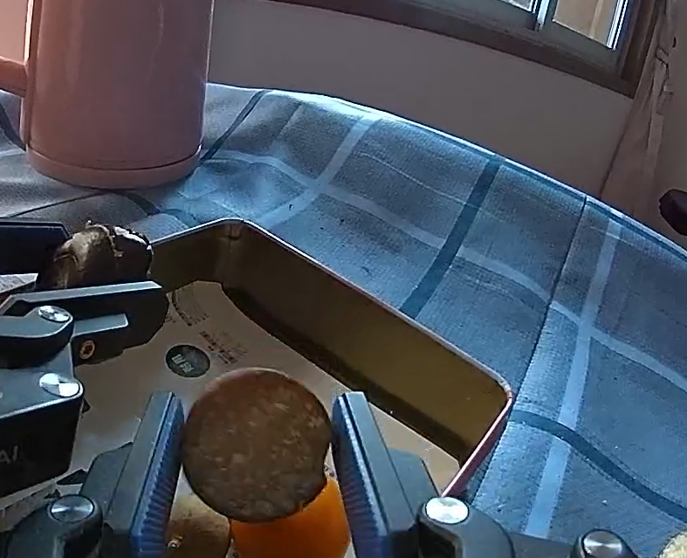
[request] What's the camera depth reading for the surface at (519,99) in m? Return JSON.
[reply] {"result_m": 1.647}
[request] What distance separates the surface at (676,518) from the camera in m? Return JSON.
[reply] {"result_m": 0.209}
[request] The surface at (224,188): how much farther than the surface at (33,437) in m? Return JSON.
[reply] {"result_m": 0.297}
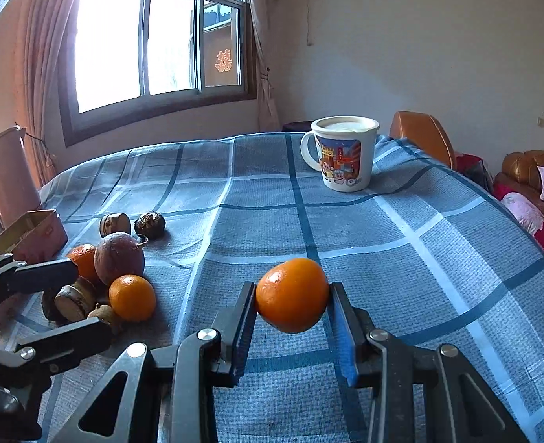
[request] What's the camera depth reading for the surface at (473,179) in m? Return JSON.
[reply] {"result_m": 1.002}
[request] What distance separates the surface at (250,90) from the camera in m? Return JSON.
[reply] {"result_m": 2.135}
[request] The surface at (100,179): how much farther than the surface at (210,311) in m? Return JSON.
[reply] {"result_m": 0.245}
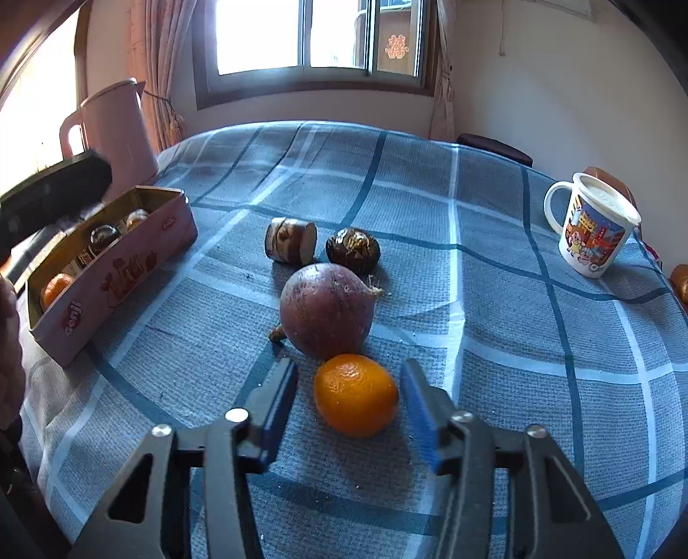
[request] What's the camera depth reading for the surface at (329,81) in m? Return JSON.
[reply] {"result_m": 1.118}
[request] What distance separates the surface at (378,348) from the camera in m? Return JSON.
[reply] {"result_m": 0.150}
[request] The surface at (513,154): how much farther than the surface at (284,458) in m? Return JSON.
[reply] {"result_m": 1.295}
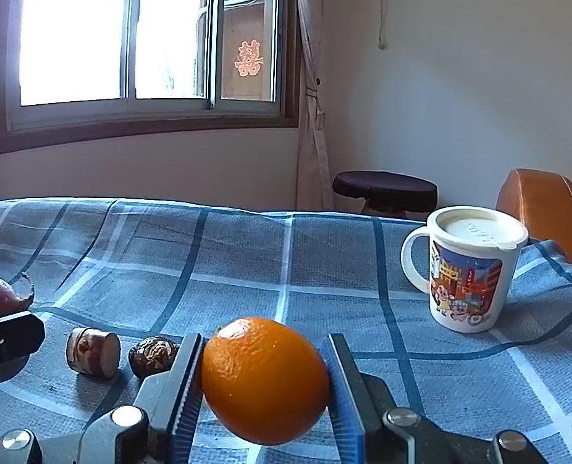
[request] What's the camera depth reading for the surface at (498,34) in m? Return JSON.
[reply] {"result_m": 1.823}
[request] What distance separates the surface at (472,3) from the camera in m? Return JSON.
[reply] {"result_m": 1.849}
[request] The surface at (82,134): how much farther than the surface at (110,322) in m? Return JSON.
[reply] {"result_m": 0.945}
